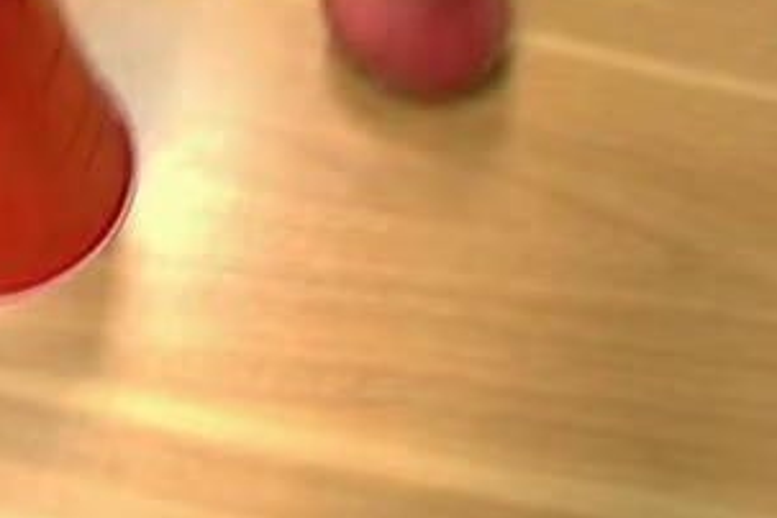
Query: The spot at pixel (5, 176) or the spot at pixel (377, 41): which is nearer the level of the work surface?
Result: spot at pixel (377, 41)
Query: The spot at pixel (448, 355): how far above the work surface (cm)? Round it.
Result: 0
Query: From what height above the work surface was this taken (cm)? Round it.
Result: 30
